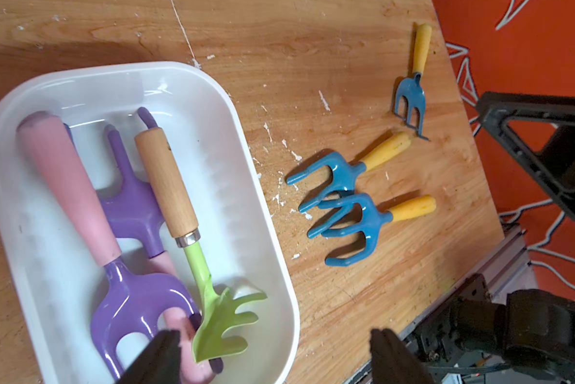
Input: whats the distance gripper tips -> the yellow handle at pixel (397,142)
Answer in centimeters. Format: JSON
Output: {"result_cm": 41.0}
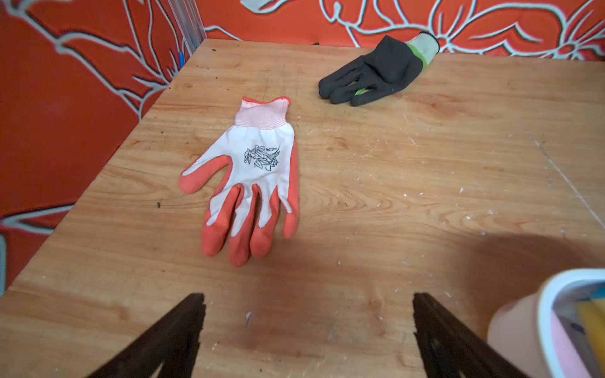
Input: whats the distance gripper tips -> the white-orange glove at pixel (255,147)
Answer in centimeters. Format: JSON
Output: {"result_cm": 18.7}
